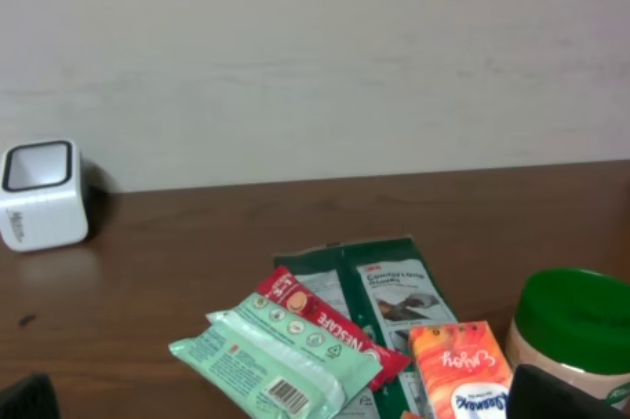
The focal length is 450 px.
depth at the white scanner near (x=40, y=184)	19.1 in
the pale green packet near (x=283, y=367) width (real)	3.0 in
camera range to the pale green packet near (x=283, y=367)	11.5 in
